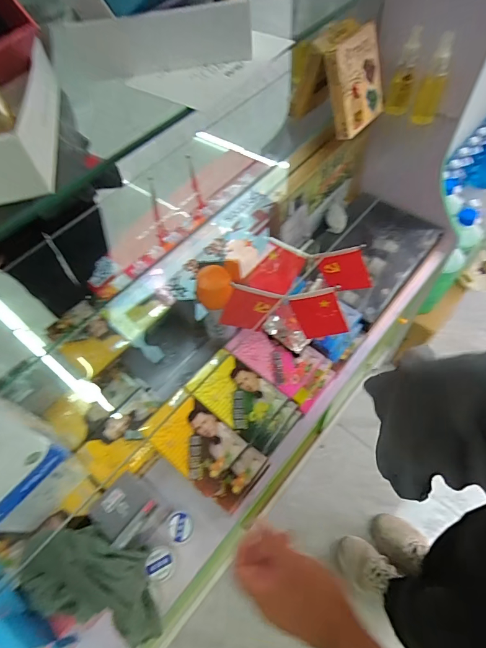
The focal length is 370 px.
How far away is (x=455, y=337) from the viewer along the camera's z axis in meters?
1.392

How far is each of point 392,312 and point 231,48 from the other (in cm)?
66.8

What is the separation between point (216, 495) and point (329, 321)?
34.1cm

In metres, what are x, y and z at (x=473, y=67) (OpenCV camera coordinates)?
(0.376, -0.417, 0.606)

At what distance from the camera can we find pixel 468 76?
24.36 inches

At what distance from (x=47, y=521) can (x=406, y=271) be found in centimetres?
80.9

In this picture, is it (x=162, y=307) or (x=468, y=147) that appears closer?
(x=162, y=307)

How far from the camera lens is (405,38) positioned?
23.53 inches

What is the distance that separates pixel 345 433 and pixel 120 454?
2.800ft

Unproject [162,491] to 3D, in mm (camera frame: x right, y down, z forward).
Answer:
(-145, 301, 668)

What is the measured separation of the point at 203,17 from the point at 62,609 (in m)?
0.662

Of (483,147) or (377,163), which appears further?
(483,147)

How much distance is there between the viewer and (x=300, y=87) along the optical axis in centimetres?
62.5

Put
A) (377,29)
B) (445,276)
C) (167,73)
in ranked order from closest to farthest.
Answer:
(167,73), (377,29), (445,276)

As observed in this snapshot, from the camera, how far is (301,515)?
1149mm

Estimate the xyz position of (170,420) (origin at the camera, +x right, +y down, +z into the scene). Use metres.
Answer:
(-0.128, 0.169, 0.653)

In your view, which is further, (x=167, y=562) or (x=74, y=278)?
(x=74, y=278)

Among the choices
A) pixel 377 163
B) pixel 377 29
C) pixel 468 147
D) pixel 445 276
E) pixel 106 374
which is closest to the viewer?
pixel 377 29

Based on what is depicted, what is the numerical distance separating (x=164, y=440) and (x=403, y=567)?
0.801 metres

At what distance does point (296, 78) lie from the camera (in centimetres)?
59.8

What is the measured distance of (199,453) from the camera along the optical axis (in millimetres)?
618

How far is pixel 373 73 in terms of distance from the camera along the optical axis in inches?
24.66

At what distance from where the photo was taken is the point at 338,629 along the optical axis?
331 millimetres
